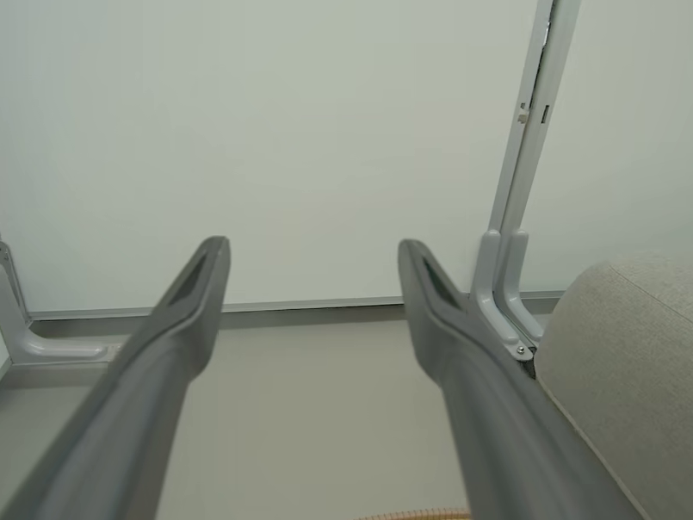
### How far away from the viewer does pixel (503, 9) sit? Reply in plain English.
About 712 mm from the camera.

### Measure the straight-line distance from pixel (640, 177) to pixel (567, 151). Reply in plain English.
Roughly 196 mm.

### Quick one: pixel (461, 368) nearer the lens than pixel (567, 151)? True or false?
True

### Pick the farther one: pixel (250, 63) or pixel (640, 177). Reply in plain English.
The more distant is pixel (640, 177).

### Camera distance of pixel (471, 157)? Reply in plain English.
830 mm or so.

